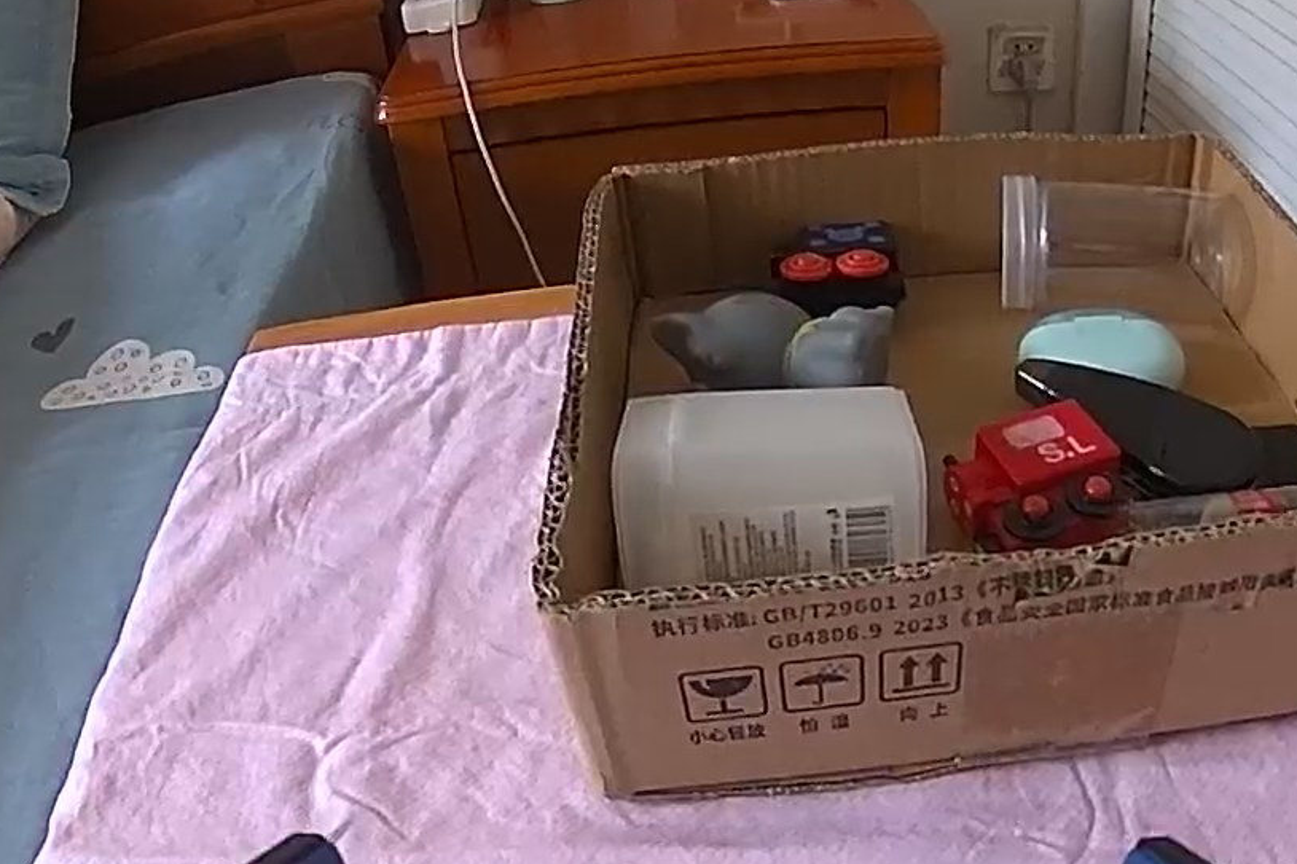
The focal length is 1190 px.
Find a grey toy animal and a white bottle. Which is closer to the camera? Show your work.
Grey toy animal: pixel (779, 341), depth ~ 37.7 cm
White bottle: pixel (771, 485), depth ~ 30.7 cm
Comparison: 30.7 < 37.7
Closer to the camera: white bottle
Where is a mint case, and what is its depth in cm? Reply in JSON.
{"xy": [1106, 349], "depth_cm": 38.2}
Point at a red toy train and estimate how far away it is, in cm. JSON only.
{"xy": [1042, 469], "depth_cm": 33.3}
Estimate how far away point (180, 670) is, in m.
0.365
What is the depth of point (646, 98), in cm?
91.4
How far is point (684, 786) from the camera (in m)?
0.309
